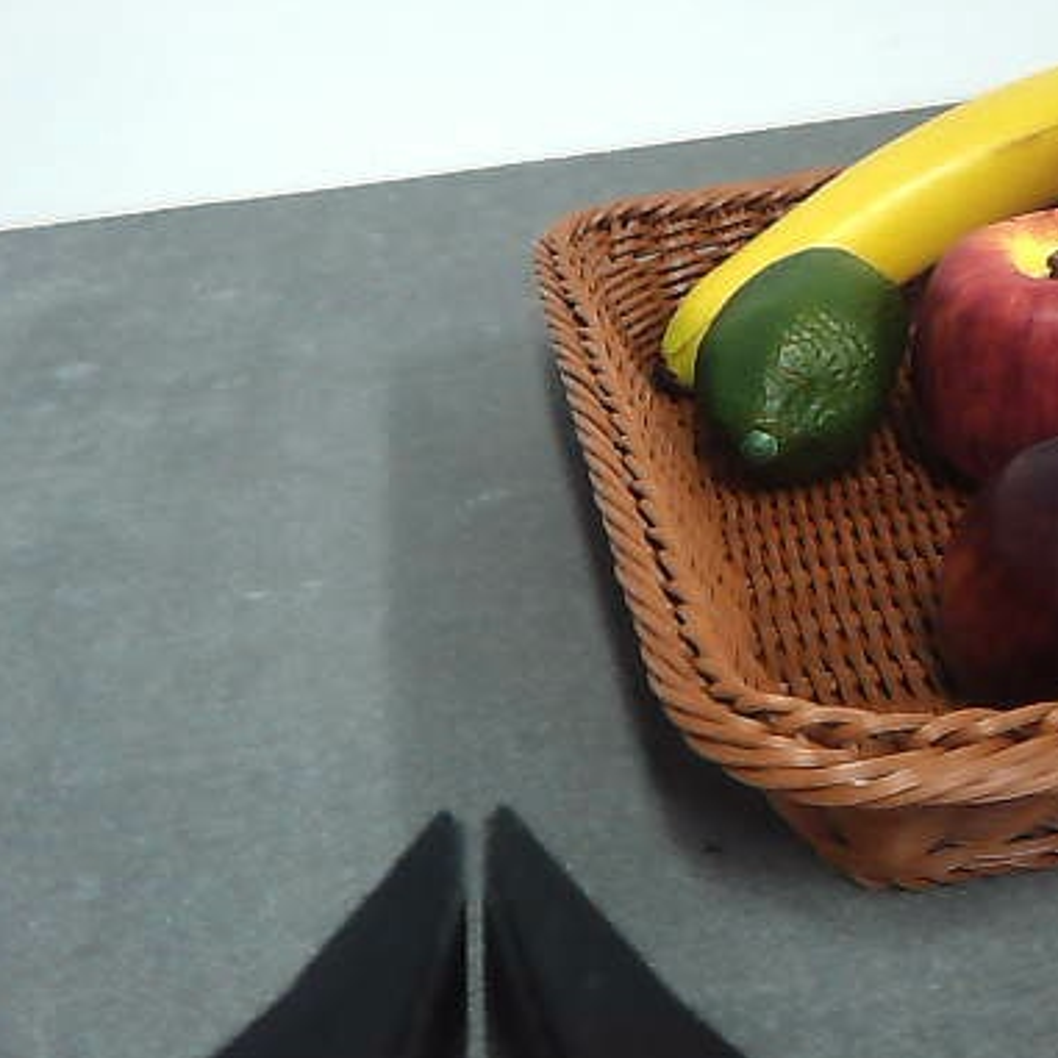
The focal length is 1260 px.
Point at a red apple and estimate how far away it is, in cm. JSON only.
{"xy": [1056, 320], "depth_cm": 31.0}
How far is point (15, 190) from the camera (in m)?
0.690
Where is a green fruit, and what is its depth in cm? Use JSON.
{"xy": [798, 362], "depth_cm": 34.1}
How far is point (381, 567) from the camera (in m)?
0.376
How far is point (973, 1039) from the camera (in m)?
0.227
